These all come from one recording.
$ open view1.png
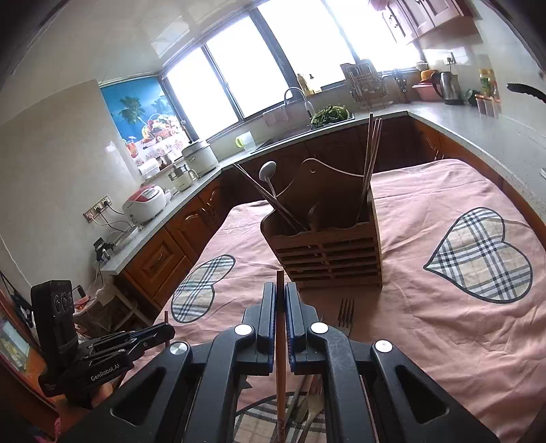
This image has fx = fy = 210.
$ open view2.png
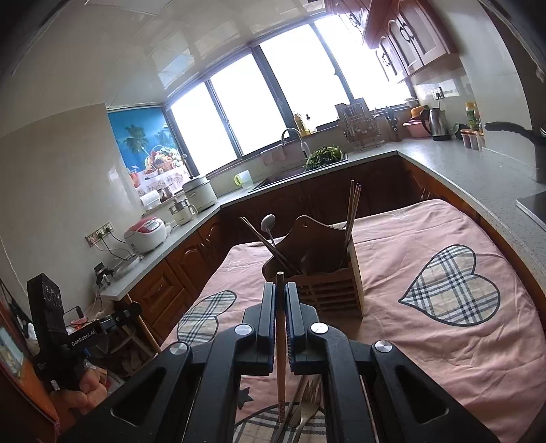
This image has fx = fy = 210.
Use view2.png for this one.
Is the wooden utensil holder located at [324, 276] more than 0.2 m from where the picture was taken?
Yes.
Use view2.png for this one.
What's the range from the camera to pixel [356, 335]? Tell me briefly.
Its depth is about 0.299 m.
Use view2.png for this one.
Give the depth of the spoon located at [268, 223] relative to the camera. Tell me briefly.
Roughly 0.393 m from the viewpoint.
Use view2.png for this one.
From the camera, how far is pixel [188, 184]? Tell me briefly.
Estimated at 1.742 m.
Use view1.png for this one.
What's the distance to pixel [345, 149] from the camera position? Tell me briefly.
Somewhere near 1.211 m.
